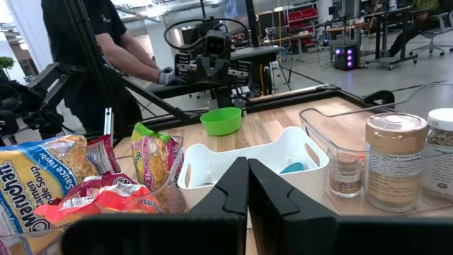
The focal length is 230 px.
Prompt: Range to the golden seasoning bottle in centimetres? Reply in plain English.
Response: The estimated depth of the golden seasoning bottle from the camera is 26.3 centimetres.

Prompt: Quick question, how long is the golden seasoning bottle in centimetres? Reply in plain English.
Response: The estimated length of the golden seasoning bottle is 12.5 centimetres.

